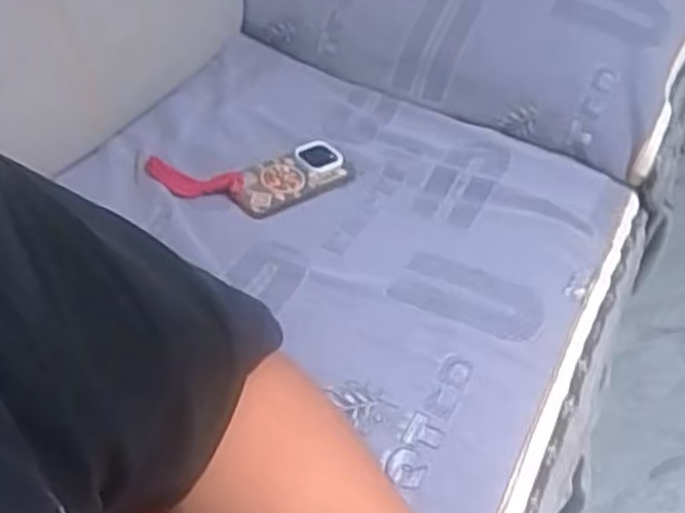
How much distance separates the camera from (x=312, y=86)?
1113 mm

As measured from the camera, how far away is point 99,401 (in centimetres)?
27.9

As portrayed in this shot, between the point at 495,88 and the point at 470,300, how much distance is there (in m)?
0.338

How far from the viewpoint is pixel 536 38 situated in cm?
103.5

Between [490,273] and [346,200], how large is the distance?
18.5 cm

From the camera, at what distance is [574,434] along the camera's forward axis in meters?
0.752

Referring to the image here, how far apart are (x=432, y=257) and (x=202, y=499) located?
1.823 ft

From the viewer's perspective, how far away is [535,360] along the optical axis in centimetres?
78.8

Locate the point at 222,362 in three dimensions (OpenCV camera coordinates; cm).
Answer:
(-5.3, 4.7, 36.0)

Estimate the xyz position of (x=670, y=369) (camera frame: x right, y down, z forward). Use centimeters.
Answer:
(55.0, 19.1, 138.6)

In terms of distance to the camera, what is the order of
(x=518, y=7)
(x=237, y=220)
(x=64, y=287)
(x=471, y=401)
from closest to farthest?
(x=64, y=287)
(x=471, y=401)
(x=237, y=220)
(x=518, y=7)

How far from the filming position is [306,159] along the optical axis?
3.180ft

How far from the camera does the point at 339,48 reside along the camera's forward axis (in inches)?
43.75

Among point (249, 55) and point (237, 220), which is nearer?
point (237, 220)

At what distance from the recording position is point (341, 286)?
818 mm

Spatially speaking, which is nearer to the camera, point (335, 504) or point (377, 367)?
point (335, 504)

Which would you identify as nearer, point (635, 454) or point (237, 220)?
point (237, 220)

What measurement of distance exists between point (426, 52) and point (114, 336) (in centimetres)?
83.9

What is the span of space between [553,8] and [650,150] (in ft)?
0.709

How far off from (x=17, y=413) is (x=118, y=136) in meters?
0.741

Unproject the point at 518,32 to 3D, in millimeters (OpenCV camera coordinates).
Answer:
(220, -281, 1039)

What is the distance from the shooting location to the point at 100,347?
0.282 meters

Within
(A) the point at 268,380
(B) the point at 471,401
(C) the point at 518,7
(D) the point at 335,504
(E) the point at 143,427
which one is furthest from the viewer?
(C) the point at 518,7
